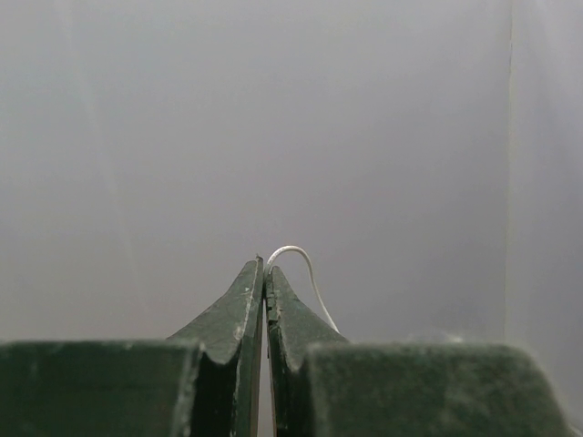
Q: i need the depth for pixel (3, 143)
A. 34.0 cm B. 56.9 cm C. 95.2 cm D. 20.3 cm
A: B
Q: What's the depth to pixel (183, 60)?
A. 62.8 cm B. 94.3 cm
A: A
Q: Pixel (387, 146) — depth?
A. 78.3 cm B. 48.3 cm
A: A
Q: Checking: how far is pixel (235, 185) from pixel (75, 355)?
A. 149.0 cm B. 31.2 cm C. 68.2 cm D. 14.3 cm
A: C
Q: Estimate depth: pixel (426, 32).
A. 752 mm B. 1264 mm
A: A
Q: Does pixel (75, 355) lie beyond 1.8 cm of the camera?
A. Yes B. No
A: A
